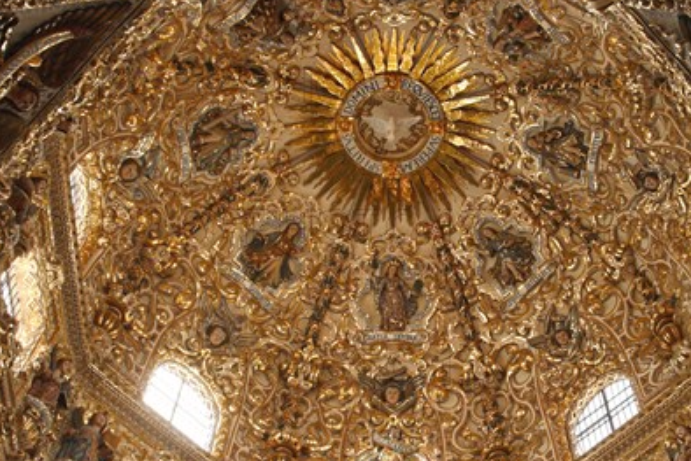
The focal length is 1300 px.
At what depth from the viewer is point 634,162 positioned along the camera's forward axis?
2064 centimetres

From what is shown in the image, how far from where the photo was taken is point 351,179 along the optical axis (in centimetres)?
2318

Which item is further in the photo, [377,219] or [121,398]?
[377,219]

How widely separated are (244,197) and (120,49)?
19.8 feet

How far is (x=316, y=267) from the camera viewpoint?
2307cm

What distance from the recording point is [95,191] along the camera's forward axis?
20242 mm

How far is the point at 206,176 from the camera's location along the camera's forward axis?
22.0m

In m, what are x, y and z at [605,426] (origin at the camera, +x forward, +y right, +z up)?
(20.44, 4.13, -3.12)

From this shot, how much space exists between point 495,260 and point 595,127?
3.09 m

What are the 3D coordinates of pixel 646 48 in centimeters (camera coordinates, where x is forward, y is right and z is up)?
(1693, 393, 238)

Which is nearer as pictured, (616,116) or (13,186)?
(13,186)

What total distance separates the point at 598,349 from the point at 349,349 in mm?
4332

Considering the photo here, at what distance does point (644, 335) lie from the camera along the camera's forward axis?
20.5m

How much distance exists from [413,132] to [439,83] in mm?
1072

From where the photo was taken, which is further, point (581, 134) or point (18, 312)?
point (581, 134)

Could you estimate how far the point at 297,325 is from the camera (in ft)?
74.5

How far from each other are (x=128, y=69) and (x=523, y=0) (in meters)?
6.08

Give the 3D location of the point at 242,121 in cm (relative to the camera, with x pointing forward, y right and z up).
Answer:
(2211, -172, 182)

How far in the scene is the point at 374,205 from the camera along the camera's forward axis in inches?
918

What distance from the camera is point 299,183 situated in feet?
75.3

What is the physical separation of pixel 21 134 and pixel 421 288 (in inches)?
360
